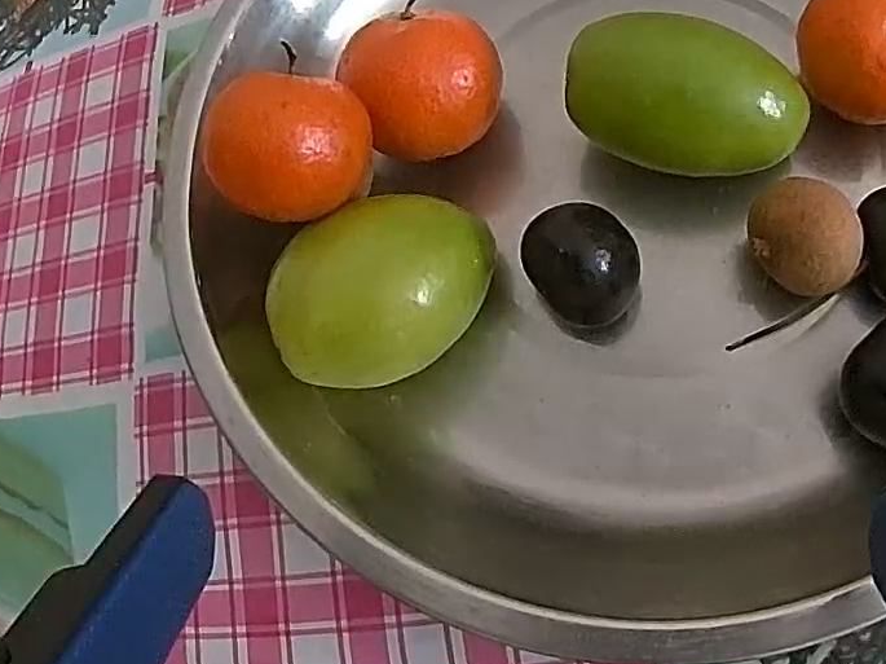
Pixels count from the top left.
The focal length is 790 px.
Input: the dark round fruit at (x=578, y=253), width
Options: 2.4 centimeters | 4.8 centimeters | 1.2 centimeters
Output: 2.4 centimeters
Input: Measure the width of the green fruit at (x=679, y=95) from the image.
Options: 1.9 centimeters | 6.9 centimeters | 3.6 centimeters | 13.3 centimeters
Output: 3.6 centimeters
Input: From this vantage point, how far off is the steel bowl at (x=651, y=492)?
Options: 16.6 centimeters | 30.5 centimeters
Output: 16.6 centimeters
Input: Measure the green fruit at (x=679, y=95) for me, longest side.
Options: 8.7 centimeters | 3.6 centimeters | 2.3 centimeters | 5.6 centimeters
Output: 5.6 centimeters
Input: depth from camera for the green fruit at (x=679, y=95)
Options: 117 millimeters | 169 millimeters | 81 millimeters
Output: 169 millimeters
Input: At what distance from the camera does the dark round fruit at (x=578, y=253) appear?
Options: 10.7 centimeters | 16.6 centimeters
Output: 16.6 centimeters
